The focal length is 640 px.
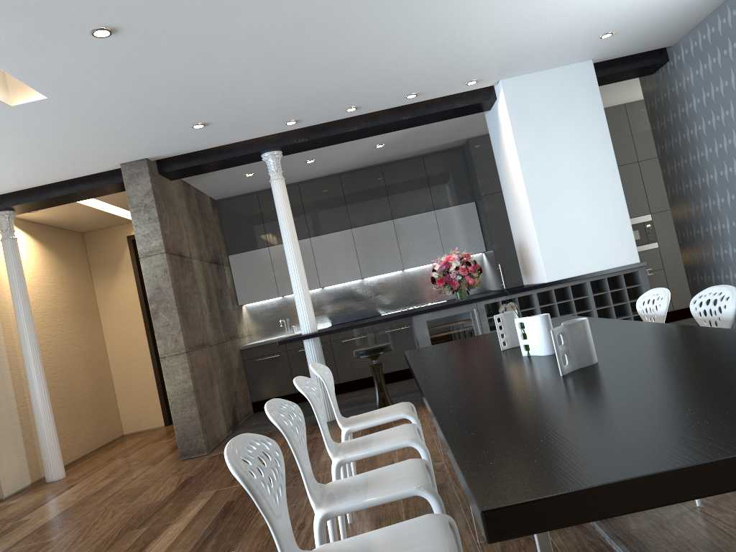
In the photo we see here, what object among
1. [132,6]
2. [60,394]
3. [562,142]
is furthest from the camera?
[60,394]

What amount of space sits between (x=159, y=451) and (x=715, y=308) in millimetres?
5949

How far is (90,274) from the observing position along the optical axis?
9.26 metres

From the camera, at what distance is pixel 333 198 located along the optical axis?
29.5ft

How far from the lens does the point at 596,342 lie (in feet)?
9.34

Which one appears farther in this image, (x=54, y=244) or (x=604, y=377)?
(x=54, y=244)

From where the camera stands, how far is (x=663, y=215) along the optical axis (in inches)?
334

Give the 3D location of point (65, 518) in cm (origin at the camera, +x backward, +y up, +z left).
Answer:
(-489, -186, 233)

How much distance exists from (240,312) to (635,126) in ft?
19.6

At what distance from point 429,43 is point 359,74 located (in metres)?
0.66

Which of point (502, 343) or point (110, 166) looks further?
point (110, 166)

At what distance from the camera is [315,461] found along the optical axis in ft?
16.4

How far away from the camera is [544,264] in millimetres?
6248

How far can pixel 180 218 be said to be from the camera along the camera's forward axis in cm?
706

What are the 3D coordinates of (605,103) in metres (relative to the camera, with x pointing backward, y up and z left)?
(-8.35, 2.26, -3.11)

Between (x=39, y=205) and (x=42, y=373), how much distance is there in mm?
1798

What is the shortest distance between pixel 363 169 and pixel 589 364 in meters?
7.01

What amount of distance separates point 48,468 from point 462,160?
20.9 feet

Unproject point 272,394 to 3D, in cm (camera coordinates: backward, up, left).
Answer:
(-850, -158, 127)

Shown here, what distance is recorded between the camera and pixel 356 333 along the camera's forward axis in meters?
8.51

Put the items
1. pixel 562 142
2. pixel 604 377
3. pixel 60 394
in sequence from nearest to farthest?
pixel 604 377 < pixel 562 142 < pixel 60 394

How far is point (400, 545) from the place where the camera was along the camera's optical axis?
5.82 feet

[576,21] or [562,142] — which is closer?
[576,21]
